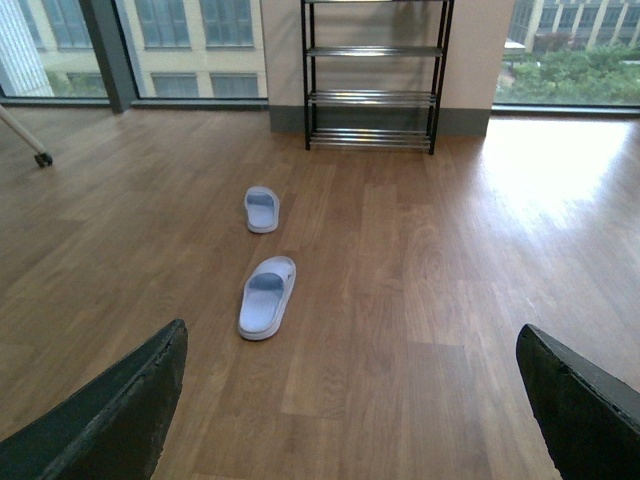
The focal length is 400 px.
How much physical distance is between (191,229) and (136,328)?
1.220 ft

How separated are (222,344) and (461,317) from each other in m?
0.47

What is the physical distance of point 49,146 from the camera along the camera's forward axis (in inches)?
65.02

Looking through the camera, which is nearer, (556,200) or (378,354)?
(378,354)

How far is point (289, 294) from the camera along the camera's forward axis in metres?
0.86

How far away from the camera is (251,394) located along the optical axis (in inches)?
26.14

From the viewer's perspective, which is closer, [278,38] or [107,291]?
[107,291]

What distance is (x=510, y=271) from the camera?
924mm

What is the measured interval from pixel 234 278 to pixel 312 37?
39.42 inches

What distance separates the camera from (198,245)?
1032 millimetres

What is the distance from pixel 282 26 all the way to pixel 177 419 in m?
1.36

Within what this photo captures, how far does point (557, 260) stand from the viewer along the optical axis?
958 millimetres

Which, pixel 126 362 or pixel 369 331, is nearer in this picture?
pixel 126 362

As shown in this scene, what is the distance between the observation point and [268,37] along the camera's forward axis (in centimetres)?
148.1

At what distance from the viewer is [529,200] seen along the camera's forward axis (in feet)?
3.96

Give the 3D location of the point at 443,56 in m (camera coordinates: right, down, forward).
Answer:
(0.439, -0.672, 1.411)

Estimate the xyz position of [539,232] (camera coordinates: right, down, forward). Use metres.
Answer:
(0.587, -0.033, 1.060)
